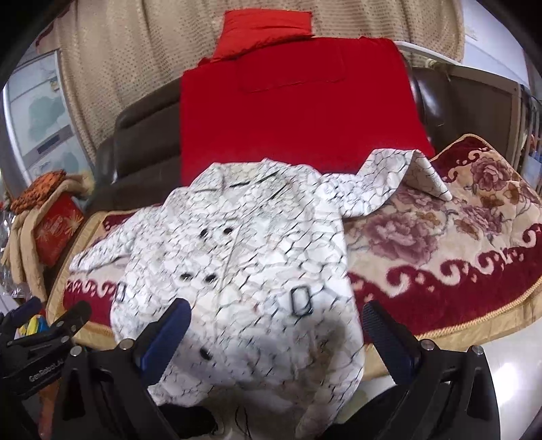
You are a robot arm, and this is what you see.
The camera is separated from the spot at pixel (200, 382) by 359 mm.
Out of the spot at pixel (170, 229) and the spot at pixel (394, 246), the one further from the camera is the spot at pixel (170, 229).
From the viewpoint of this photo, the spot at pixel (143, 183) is 733 mm away.
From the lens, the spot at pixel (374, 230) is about 357 mm away.
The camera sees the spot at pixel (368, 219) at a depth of 383 mm.
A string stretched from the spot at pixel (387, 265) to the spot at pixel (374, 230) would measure 84 mm.
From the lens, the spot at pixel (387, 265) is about 297 mm away.
